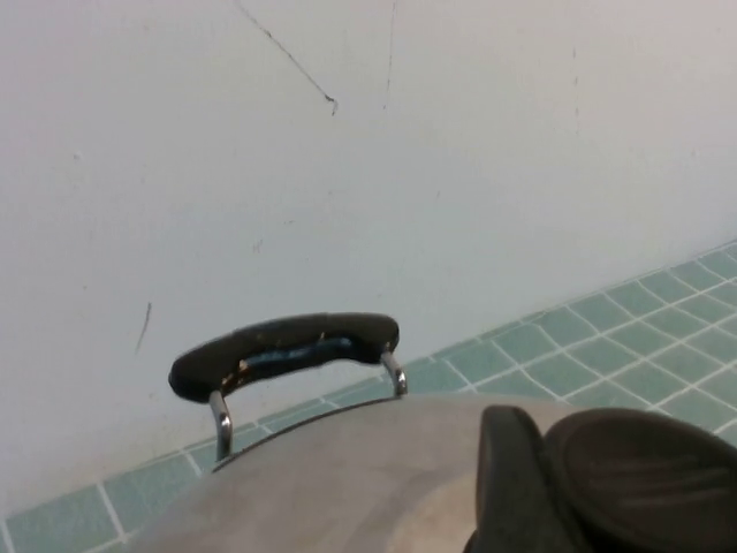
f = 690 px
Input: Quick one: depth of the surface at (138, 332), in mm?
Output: About 358 mm from the camera.
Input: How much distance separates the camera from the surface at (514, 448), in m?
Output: Estimated at 0.095 m.
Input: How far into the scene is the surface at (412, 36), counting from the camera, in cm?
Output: The depth is 36.8 cm.
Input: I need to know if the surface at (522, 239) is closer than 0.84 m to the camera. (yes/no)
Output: yes
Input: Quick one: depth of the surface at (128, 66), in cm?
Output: Approximately 29.8 cm.
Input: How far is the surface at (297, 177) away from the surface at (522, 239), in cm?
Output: It comes to 19.7 cm.
